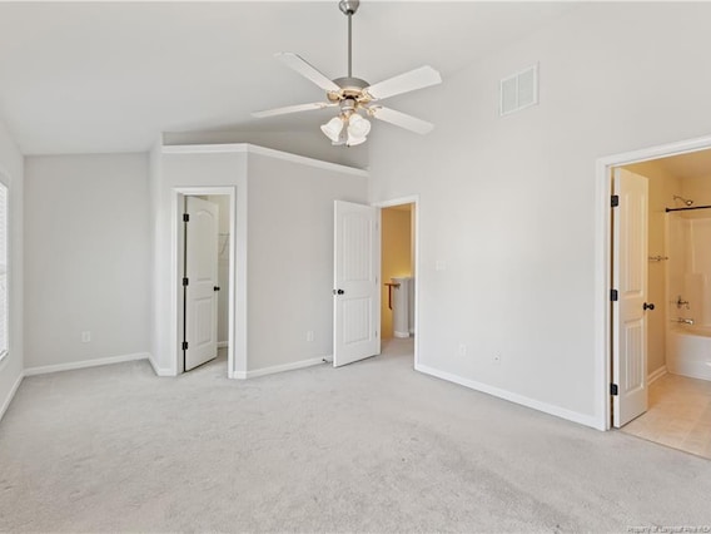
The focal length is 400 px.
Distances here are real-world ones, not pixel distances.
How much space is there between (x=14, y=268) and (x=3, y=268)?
19.6 inches

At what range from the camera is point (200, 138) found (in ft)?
15.6

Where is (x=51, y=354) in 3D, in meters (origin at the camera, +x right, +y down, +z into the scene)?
(-3.63, 1.04, 4.81)

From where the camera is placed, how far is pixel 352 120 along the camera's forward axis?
8.09 feet

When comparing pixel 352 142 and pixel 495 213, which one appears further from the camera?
pixel 495 213

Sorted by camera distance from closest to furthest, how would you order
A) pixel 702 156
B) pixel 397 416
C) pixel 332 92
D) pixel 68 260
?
pixel 332 92 → pixel 397 416 → pixel 702 156 → pixel 68 260

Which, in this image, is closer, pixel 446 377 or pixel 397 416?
pixel 397 416

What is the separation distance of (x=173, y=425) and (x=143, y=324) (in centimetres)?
263

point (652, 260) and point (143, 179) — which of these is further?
point (143, 179)

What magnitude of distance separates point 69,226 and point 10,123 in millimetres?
1470

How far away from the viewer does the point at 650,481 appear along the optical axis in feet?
7.42

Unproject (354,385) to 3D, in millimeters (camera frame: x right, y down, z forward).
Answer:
(-6, 1206, 4063)

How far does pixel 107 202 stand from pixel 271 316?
8.63 feet

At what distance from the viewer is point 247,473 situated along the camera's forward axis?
2.40 meters

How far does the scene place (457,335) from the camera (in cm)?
412

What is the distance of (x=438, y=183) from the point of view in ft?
14.0

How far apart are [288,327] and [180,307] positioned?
4.04ft

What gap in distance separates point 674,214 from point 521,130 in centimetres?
285

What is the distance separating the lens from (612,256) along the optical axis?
2980 millimetres

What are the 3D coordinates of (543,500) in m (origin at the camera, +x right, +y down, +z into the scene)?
(1.00, 1.24, 2.10)

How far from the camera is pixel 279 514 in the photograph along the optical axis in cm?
201

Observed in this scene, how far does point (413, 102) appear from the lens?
4485 mm

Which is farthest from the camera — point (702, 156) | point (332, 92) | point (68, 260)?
point (68, 260)
